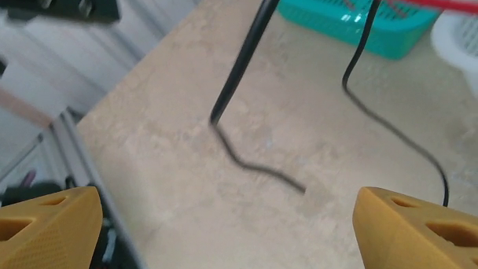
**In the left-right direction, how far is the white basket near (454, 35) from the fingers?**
194 millimeters right.

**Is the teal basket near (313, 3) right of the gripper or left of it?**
Right.

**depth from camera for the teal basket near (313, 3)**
344 millimeters.

